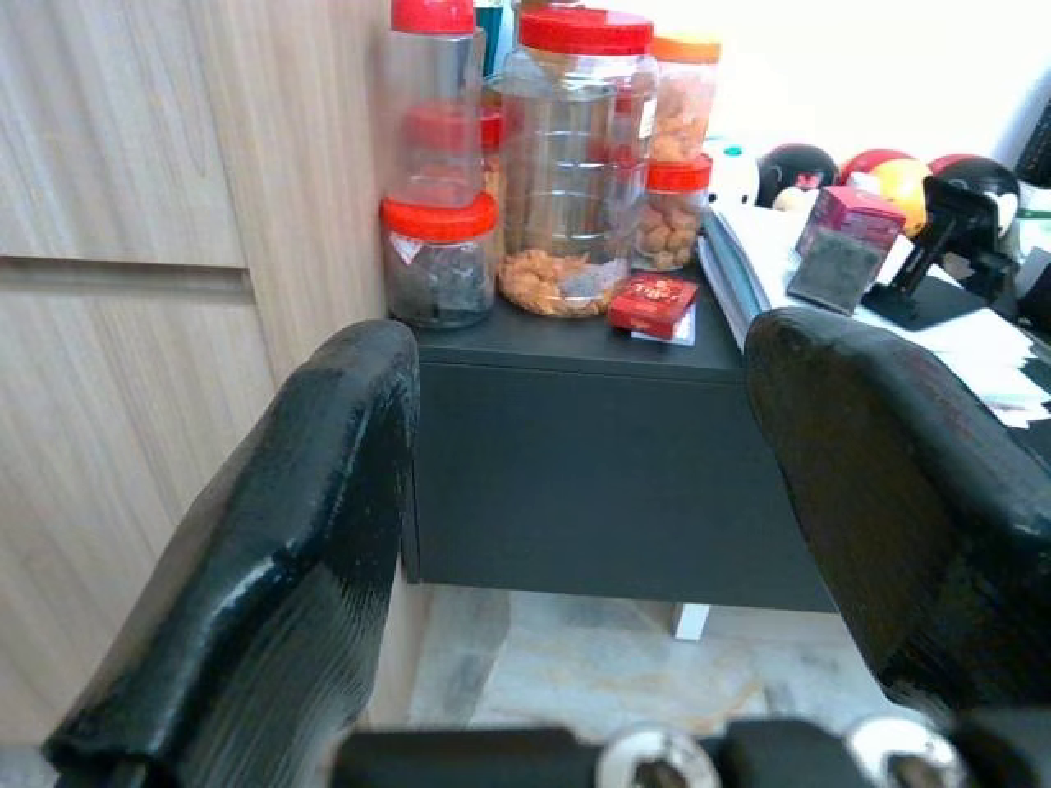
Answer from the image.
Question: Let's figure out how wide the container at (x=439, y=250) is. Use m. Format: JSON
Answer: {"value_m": 0.095}

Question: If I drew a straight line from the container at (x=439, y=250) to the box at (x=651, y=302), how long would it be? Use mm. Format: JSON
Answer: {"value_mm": 198}

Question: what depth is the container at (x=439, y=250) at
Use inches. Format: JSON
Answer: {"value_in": 22.0}

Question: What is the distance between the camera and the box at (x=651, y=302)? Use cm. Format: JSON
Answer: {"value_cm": 61.1}

